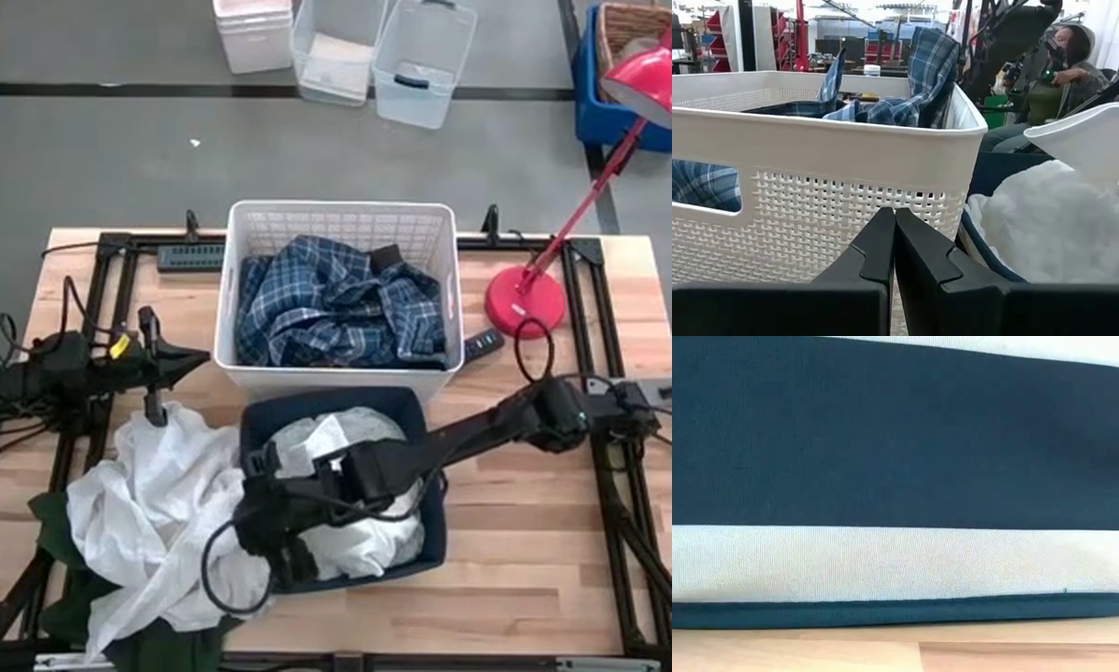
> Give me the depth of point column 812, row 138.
130mm.
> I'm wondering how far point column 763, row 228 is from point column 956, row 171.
102mm.
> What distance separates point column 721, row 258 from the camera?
163mm.
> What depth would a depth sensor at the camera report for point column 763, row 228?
152mm.
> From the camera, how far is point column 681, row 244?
163mm.
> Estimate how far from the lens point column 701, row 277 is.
168mm.
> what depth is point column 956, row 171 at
134mm.
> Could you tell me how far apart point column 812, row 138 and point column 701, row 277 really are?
117mm.
